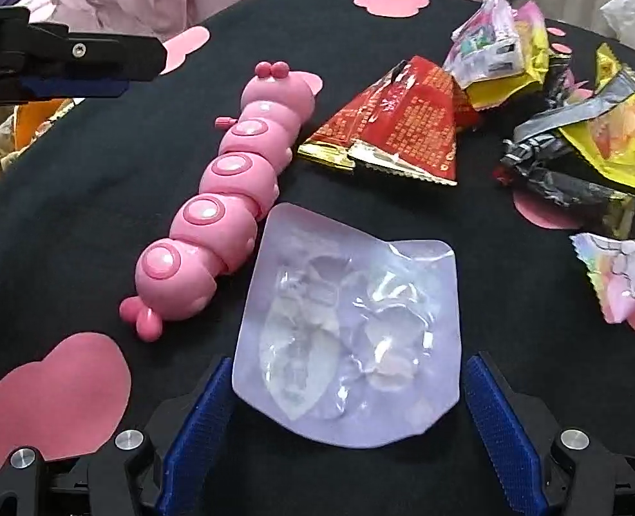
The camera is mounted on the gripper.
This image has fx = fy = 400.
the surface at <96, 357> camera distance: 13 cm.
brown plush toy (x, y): No brown plush toy in view.
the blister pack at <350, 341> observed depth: 13 cm.
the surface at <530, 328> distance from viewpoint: 13 cm.
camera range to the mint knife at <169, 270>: Mint knife not found.
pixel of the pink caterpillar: <221, 206>
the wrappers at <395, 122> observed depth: 17 cm.
